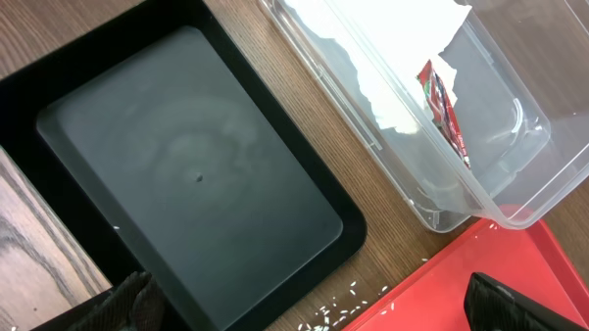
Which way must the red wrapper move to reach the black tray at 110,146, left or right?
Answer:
left
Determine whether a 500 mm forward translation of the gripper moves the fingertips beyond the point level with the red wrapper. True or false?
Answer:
true
